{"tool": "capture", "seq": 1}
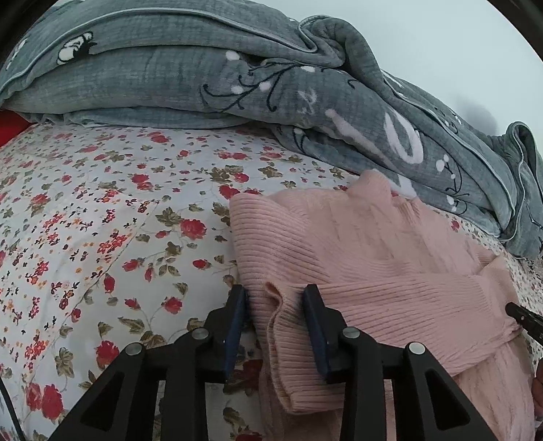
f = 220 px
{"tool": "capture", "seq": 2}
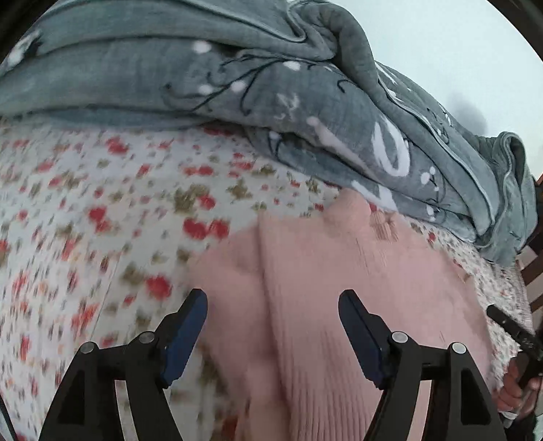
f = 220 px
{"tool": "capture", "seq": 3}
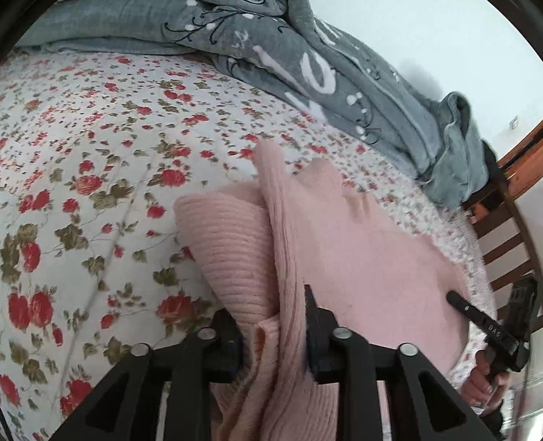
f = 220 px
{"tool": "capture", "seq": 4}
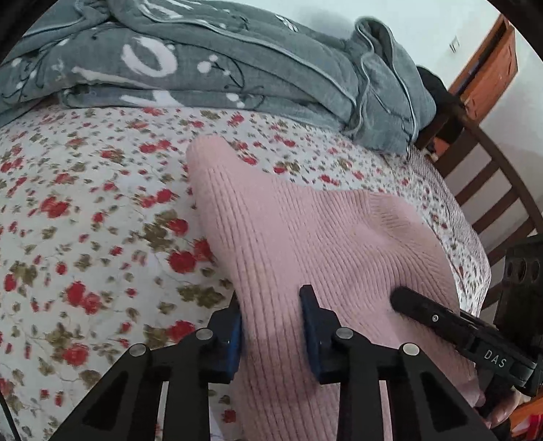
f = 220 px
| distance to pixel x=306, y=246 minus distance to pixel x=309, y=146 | -22.7cm |
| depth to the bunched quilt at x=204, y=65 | 28.5cm |
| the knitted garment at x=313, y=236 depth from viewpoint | 17.0cm |
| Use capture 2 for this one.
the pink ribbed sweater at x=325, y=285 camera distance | 16.0cm |
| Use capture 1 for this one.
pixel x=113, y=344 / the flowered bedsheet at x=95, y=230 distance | 8.6cm |
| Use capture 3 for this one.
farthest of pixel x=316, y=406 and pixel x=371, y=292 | pixel x=371, y=292 |
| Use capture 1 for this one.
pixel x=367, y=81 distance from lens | 27.4cm |
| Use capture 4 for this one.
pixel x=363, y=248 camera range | 17.0cm |
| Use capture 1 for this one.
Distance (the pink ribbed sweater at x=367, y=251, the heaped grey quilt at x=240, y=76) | 25.1cm |
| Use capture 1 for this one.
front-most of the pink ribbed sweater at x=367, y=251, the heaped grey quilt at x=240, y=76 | the pink ribbed sweater |
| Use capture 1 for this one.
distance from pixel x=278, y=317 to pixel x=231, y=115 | 29.5cm |
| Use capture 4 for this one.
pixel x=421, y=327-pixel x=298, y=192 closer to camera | pixel x=421, y=327 |
